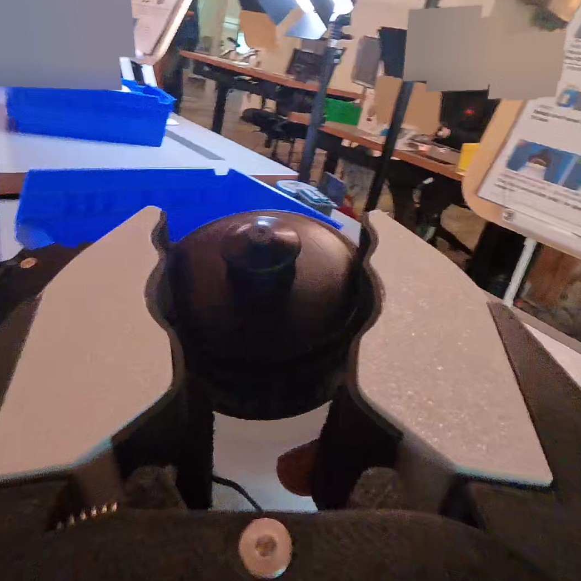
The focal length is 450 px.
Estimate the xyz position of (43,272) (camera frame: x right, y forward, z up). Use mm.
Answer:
(-109, 190, 9)

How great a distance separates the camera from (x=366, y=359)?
0.081 m

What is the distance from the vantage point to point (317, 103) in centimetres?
103.4

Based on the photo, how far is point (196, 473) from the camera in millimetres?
151

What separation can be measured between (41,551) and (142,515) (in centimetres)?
1.1

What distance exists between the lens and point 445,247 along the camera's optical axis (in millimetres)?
3112

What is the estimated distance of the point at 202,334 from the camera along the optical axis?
0.111 metres

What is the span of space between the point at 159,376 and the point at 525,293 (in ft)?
9.704

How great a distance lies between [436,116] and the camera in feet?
6.535

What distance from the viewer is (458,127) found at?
7.876ft

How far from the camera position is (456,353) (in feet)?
0.275

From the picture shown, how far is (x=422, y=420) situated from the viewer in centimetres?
7.3

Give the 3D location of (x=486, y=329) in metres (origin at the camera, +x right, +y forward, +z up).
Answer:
(0.037, 0.089, -0.007)

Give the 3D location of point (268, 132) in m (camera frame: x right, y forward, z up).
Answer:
(-0.172, 3.193, 1.184)
